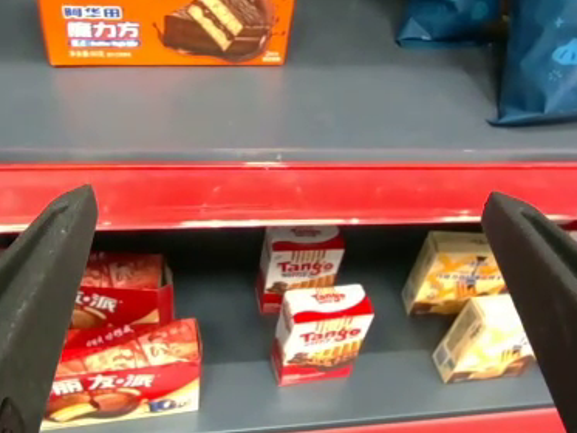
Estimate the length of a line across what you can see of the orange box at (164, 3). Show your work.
True span ≈ 16.1 cm
Opposite edges: (39, 3), (293, 3)
Span in the image = 293 - 39 = 254 px
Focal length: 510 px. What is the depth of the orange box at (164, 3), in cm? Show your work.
Distance = focal length · true span / span in the image = 510 · 16.1 / 254 = 32.3 cm
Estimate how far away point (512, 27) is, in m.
0.36
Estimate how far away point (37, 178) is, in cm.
26.8
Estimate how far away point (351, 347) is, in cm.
58.9
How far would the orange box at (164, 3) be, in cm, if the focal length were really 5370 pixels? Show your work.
Distance = focal length · true span / span in the image = 5370 · 16.1 / 254 = 340.4 cm
